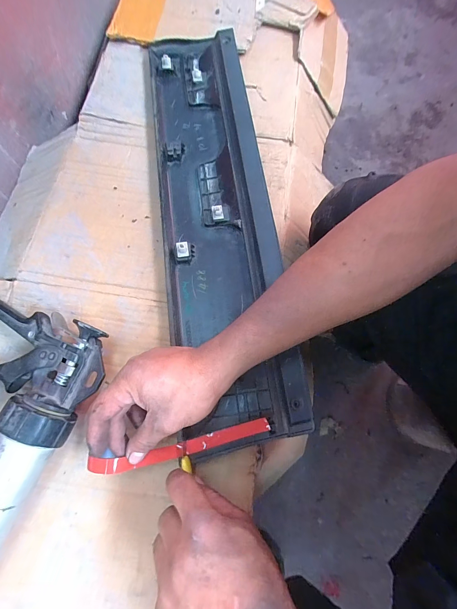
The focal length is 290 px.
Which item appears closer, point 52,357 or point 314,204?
point 52,357

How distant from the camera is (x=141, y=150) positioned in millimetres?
422

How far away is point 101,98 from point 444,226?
49.9 cm

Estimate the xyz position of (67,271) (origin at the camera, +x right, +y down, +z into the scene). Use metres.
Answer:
(-0.206, -0.042, 0.365)

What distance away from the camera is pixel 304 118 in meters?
0.50

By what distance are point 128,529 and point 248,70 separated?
63.9 centimetres

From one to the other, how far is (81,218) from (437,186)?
0.39 metres

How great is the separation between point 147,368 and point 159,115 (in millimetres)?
372

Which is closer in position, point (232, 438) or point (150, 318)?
point (232, 438)

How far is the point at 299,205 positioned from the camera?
42.2 cm

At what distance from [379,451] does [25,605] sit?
2.133 ft

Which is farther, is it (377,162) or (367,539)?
(377,162)

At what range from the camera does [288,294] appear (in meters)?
0.25

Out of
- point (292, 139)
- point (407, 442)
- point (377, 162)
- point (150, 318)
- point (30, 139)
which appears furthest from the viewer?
point (377, 162)

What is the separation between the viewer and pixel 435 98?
1021 millimetres

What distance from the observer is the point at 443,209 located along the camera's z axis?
8.16 inches

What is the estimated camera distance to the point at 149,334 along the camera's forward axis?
13.47 inches

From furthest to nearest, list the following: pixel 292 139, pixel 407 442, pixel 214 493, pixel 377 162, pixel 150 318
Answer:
pixel 377 162 → pixel 407 442 → pixel 292 139 → pixel 150 318 → pixel 214 493

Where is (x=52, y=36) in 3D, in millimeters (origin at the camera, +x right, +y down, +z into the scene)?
(-297, -452, 481)

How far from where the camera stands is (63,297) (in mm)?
353

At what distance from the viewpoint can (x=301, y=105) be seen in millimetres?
490

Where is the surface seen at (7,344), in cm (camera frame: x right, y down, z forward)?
(-26.0, 4.7, 33.5)

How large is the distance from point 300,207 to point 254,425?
31.1 centimetres
